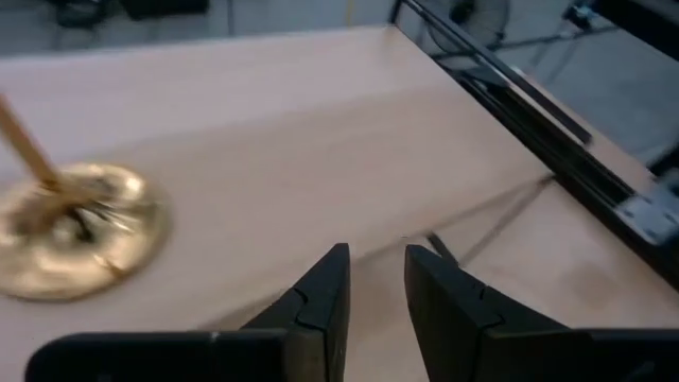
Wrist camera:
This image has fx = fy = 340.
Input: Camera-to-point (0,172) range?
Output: 15.3 centimetres.
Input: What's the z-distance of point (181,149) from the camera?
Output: 18.2 centimetres.
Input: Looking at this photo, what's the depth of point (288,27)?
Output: 230.6 centimetres.
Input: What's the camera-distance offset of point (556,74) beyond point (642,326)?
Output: 209.5 centimetres.
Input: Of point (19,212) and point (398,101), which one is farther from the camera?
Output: Point (398,101).
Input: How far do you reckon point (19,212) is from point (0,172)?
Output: 3.4 centimetres.
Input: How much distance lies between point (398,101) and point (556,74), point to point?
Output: 276.8 centimetres.
